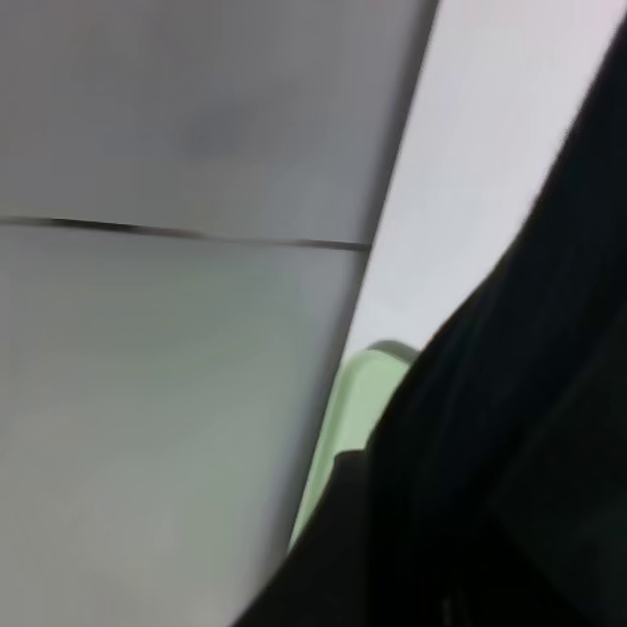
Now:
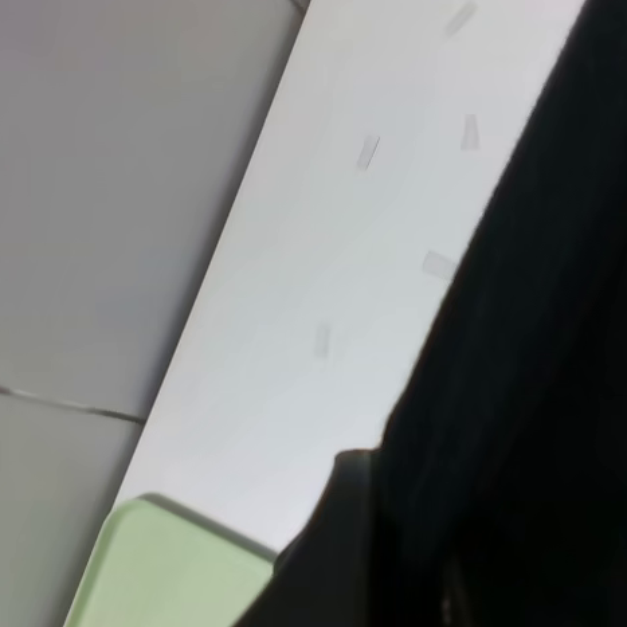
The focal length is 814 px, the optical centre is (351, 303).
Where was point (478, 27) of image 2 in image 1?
out of view
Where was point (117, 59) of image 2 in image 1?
out of view
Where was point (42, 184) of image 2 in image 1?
out of view
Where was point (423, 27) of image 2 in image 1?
out of view
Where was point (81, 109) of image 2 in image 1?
out of view
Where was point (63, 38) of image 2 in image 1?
out of view
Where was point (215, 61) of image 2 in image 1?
out of view
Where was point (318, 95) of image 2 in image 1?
out of view
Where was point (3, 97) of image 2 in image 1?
out of view
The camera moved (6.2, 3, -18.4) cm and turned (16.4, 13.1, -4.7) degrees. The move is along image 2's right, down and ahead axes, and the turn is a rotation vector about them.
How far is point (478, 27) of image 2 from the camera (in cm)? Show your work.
Same point in image 1: out of view, so can't triangulate
Estimated depth ≈ 66.8 cm
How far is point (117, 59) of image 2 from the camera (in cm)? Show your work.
Same point in image 1: out of view, so can't triangulate
Estimated depth ≈ 62.2 cm
